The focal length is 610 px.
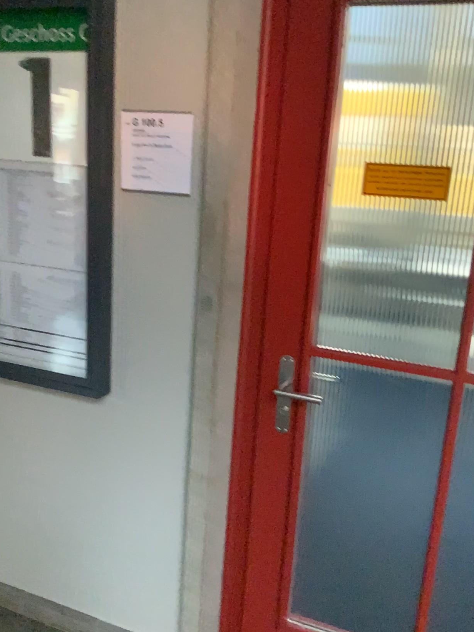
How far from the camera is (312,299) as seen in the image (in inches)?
64.1

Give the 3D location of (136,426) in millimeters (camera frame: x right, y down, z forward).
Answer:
(-307, 336, 1863)

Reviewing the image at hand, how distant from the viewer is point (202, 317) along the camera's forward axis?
1688 mm

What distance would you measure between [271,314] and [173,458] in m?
0.54

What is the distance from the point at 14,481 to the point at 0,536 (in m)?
0.24

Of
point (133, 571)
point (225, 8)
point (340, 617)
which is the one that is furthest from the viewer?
point (133, 571)

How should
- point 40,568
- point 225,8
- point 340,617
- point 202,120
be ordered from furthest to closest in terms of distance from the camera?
1. point 40,568
2. point 340,617
3. point 202,120
4. point 225,8

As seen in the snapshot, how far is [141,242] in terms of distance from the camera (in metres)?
1.71

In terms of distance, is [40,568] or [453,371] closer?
[453,371]

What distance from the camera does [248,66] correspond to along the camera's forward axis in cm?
150

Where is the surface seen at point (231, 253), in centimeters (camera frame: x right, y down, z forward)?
(-2, -17, 162)

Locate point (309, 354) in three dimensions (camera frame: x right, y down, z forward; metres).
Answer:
(0.20, 0.11, 1.68)

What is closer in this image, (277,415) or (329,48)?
(329,48)

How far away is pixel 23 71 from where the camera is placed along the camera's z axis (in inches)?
67.6

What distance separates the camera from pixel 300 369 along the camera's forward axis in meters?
1.69

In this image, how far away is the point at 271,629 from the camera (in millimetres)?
1913

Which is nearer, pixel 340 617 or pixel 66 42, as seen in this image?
pixel 66 42

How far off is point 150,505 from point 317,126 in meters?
1.22

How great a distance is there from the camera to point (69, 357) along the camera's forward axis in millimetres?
1888

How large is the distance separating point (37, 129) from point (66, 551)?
1372 mm

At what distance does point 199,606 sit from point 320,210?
50.4 inches

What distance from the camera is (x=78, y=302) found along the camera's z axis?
182 cm

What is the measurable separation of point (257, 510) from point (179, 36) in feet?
4.41
